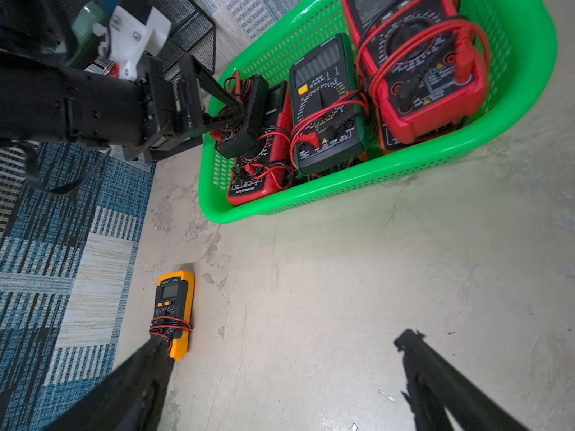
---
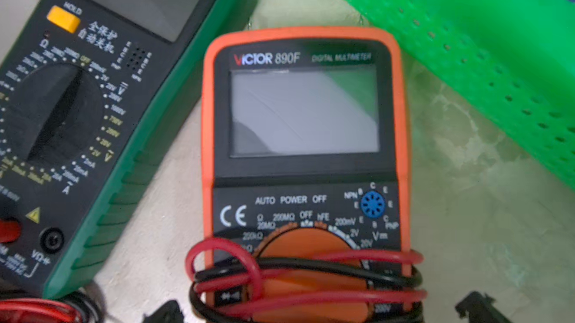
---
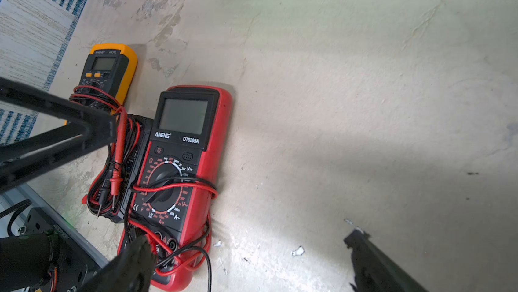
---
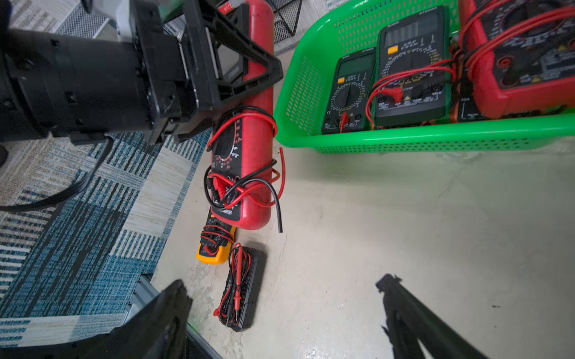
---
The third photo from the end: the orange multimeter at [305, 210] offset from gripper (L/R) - Left by 8 millimeters
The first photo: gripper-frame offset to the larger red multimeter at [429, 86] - Right by 115 millimeters, up by 86 millimeters, forward by 156 millimeters
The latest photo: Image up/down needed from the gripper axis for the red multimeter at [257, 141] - Up
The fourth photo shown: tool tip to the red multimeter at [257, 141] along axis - 93 millimeters
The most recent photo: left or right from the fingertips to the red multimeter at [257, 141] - Left
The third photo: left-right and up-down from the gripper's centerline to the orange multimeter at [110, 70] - Left by 213 millimeters, up by 27 millimeters
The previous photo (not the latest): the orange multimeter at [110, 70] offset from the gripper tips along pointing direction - 251 millimeters
